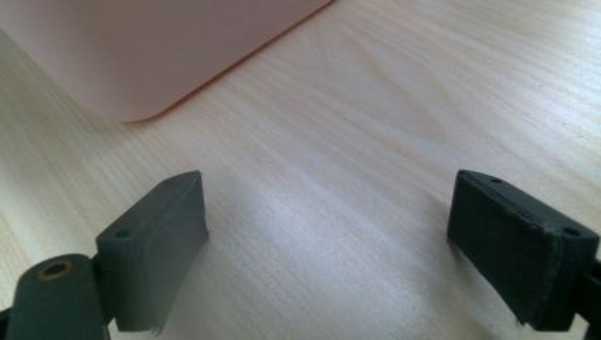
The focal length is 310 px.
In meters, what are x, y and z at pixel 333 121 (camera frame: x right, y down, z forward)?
(0.014, -0.020, 0.127)

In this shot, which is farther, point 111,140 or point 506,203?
point 111,140

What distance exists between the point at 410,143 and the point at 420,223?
3.3 cm

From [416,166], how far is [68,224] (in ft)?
0.41

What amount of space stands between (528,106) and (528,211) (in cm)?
8.6

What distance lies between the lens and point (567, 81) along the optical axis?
0.443ft

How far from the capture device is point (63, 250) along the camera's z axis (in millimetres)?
102

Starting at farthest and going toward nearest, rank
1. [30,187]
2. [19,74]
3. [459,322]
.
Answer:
[19,74]
[30,187]
[459,322]

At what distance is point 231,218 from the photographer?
108mm

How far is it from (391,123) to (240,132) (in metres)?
0.06

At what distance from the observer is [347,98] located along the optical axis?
133 millimetres

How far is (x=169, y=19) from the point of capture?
10.1cm

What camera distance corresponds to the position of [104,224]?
0.349 feet

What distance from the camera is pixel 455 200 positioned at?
8.6 centimetres

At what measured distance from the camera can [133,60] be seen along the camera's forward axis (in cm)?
10.2

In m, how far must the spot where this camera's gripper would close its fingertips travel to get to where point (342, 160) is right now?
0.01

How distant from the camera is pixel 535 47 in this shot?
14.6cm

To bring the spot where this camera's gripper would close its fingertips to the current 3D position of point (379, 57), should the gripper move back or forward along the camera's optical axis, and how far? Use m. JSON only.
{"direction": "forward", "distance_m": 0.032}

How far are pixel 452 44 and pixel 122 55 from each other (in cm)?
14.2

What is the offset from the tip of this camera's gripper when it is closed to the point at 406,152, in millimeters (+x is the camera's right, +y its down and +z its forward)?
(32, -13, 7)

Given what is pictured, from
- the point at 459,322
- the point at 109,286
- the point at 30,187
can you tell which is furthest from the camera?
the point at 30,187

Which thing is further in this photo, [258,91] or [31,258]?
[258,91]

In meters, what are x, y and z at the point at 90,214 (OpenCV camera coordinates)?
(-0.074, 0.016, 0.108)

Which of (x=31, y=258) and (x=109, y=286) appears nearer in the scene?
(x=109, y=286)

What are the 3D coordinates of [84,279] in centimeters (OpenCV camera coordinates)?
(-3.8, 1.9, 5.4)

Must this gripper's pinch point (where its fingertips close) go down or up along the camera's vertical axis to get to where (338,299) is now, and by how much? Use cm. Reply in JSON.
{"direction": "down", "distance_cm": 3.3}

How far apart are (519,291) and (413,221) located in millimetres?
41
